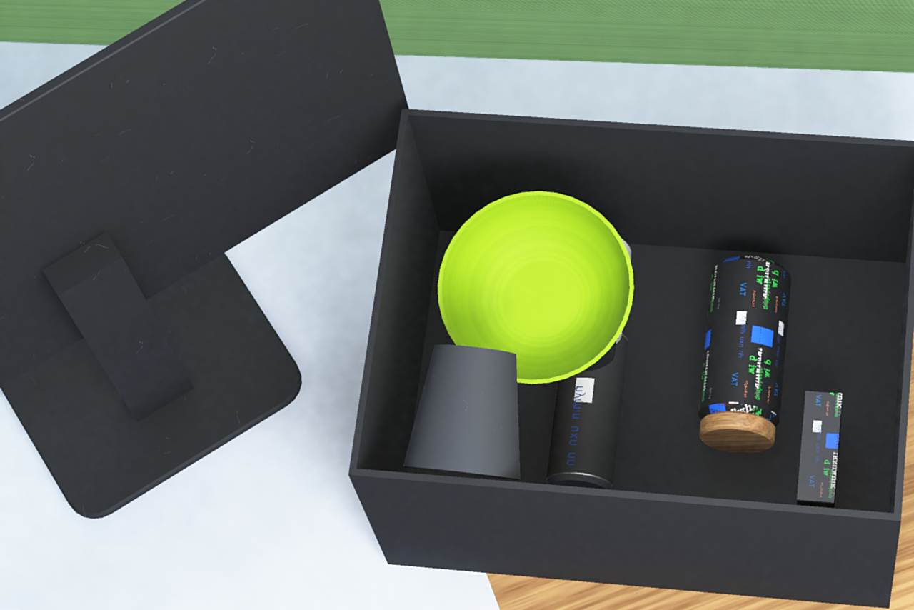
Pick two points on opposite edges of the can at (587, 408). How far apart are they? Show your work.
Real size ≈ 5.2 cm
Endpoints: (555, 405), (620, 412)
Size in pixels = sqrt((620 - 555)^2 + (412 - 405)^2) = 65 px
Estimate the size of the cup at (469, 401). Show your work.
Real size ≈ 9.4 cm
Endpoints: (461, 473), (476, 347)
Size in pixels = sqrt((476 - 461)^2 + (473 - 347)^2) = 127 px
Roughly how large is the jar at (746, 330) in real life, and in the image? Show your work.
Real size ≈ 15.8 cm
Endpoints: (735, 452), (753, 256)
Size in pixels = sqrt((753 - 735)^2 + (452 - 256)^2) = 197 px
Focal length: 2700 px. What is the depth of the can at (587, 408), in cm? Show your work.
Depth = focal length * real size / size in pixels = 2700 * 5.2 / 65 = 216.0 cm
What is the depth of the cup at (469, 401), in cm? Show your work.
Depth = focal length * real size / size in pixels = 2700 * 9.4 / 127 = 199.8 cm
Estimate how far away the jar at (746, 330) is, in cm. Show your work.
Depth = focal length * real size / size in pixels = 2700 * 15.8 / 197 = 216.5 cm
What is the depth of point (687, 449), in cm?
218.5
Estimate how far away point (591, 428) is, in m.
2.146
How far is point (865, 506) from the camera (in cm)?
215.0
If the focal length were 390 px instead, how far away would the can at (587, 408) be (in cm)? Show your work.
Depth = focal length * real size / size in pixels = 390 * 5.2 / 65 = 31.2 cm
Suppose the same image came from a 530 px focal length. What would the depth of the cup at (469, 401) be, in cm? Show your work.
Depth = focal length * real size / size in pixels = 530 * 9.4 / 127 = 39.2 cm
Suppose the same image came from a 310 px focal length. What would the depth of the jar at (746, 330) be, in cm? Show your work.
Depth = focal length * real size / size in pixels = 310 * 15.8 / 197 = 24.9 cm
